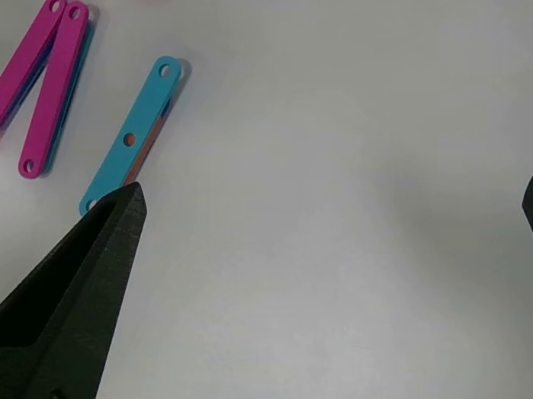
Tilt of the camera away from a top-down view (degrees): 23
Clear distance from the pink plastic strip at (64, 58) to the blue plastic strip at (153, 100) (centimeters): 4
